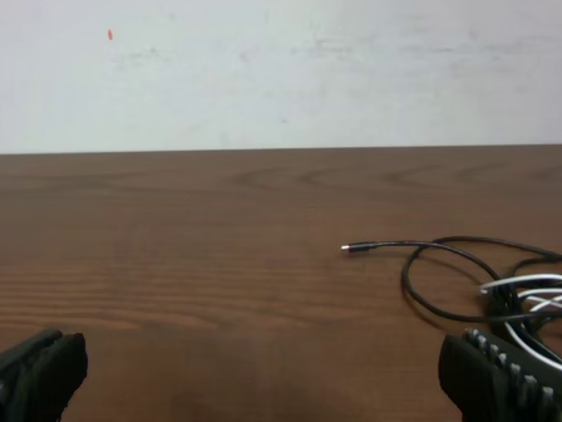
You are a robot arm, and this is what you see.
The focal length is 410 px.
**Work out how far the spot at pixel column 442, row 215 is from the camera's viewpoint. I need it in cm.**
46.0 centimetres, roughly.

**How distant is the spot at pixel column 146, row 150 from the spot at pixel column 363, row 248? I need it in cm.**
Just about 37.4 centimetres.

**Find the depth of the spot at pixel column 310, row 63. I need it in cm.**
Its depth is about 55.4 centimetres.

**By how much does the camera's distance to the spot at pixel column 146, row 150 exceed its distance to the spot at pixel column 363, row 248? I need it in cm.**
Close to 20.8 centimetres.

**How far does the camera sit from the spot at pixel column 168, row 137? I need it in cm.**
I'd estimate 59.9 centimetres.

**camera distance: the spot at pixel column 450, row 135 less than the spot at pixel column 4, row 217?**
nope

